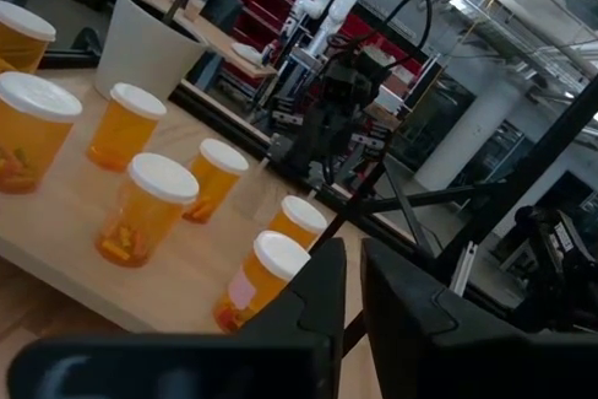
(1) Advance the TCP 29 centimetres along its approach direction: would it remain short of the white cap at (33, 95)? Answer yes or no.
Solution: no
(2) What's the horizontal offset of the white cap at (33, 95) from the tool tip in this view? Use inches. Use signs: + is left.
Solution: +7.1
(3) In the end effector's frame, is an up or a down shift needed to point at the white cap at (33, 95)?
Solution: up
